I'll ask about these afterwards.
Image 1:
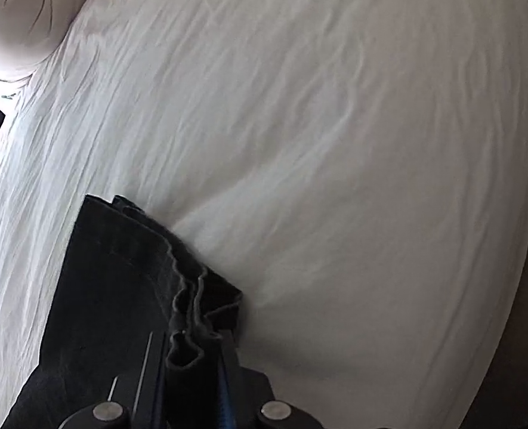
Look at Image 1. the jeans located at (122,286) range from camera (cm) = 18.2
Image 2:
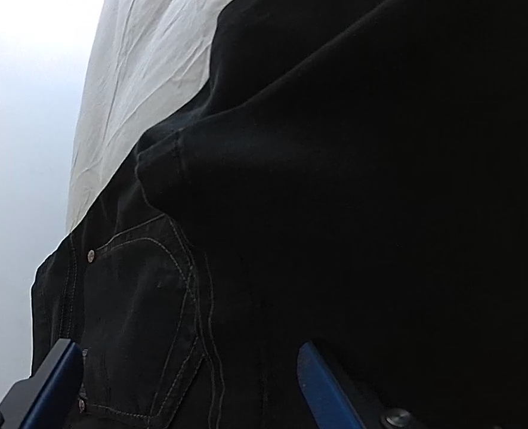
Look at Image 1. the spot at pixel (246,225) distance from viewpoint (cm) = 15.9
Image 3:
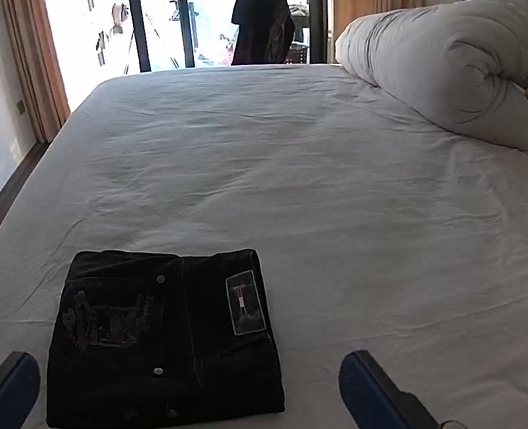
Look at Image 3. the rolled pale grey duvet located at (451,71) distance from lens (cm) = 83.9
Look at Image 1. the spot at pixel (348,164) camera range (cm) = 14.1
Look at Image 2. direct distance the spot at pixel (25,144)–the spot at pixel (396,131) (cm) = 141.2
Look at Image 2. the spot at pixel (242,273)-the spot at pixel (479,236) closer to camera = spot at pixel (479,236)
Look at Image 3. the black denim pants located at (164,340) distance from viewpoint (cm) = 37.6
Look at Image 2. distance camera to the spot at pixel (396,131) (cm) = 10.3
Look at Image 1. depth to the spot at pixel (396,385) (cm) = 10.2
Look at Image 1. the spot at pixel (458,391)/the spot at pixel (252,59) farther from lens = spot at pixel (252,59)
